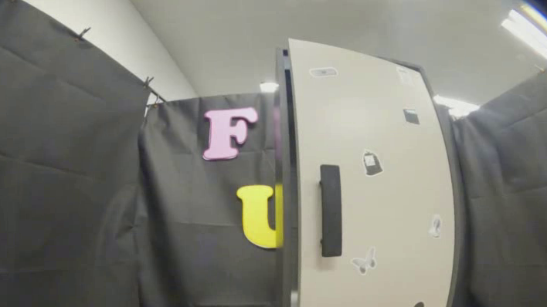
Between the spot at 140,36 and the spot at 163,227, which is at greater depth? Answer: spot at 140,36
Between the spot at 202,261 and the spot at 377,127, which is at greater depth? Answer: spot at 202,261
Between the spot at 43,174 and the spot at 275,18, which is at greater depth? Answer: spot at 275,18
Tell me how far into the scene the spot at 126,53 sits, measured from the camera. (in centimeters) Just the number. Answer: 161.3
